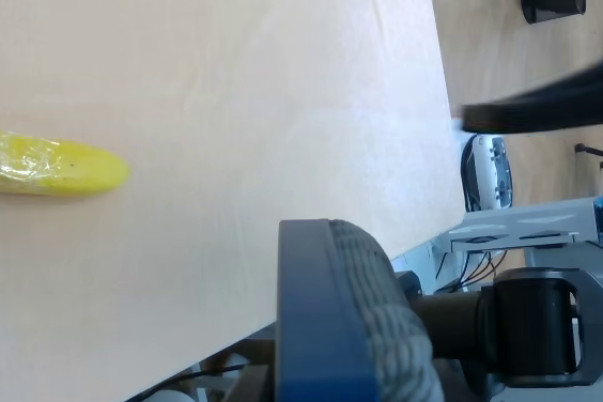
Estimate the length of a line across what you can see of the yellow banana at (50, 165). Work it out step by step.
Physical size: about 3.3 cm
Endpoints: (45, 194), (56, 140)
Size in the image = sqrt((56 - 45)^2 + (194 - 140)^2) = 55 px
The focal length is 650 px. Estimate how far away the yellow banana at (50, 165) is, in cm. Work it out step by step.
Distance = focal length * physical size / size in the image = 650 * 3.3 / 55 = 39.0 cm
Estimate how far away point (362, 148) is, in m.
0.666
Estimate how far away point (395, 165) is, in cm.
71.4
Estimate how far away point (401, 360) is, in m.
0.092
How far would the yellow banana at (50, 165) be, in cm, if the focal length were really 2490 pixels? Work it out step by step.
Distance = focal length * physical size / size in the image = 2490 * 3.3 / 55 = 149.4 cm
